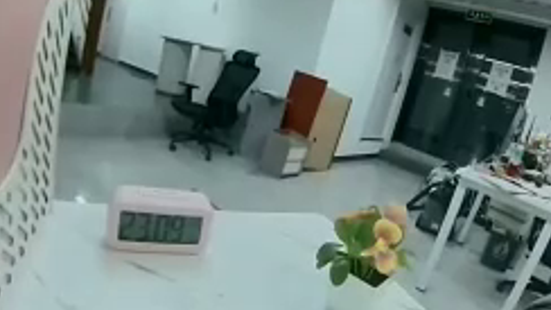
the clock z-depth ... 41 centimetres
